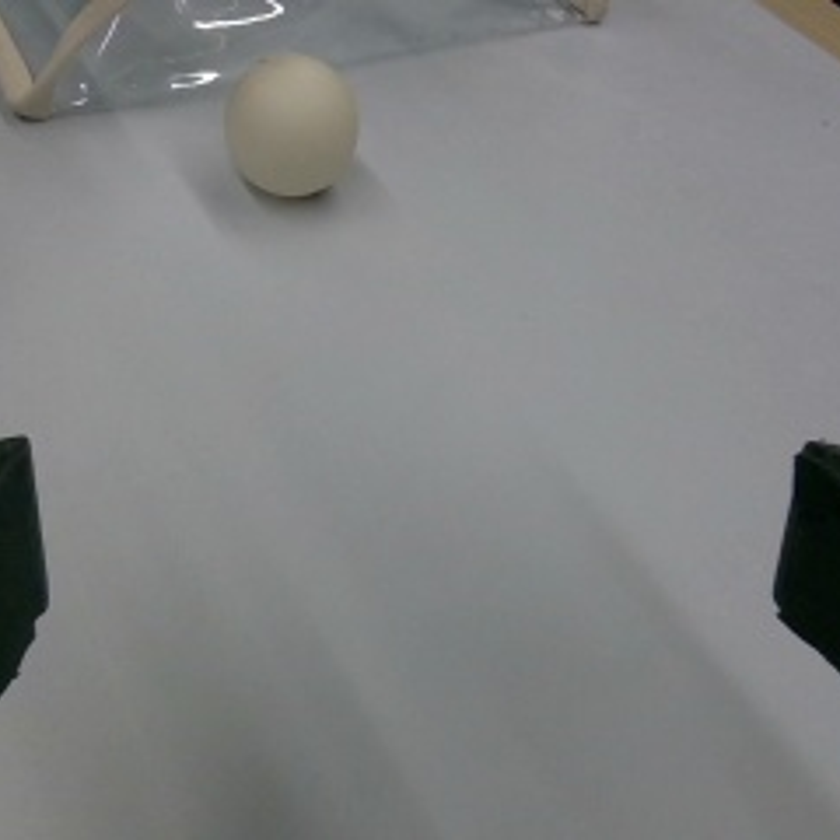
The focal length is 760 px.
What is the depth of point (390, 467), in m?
0.188
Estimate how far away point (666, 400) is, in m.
0.211
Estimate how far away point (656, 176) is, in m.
0.271
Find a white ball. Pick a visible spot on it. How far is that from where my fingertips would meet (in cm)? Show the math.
Where the fingertips would meet: at (405, 463), depth ≈ 11.2 cm
White ball: at (292, 103), depth ≈ 21.0 cm
Forward = object depth − fingertip depth = 21.0 − 11.2 = 9.8 cm
Right of the fingertips ≈ -2.3 cm
Down from the fingertips ≈ -9.4 cm
Straight-line distance = √(forward² + right² + down²) = √(9.8² + (-2.3)² + (-9.4)²) = 13.8 cm
